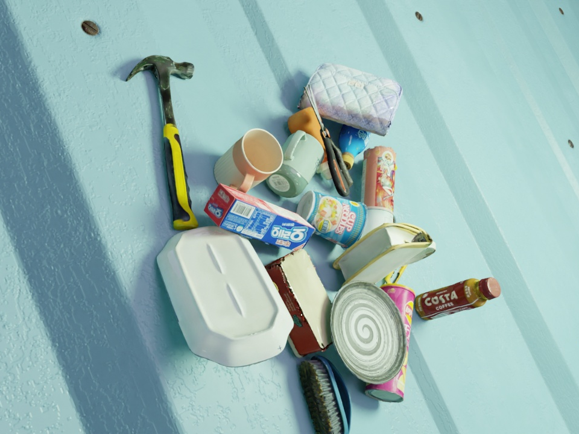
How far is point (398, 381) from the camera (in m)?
0.995
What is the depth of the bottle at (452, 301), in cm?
109.7
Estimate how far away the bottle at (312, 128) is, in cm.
111.5
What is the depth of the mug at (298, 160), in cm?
103.1
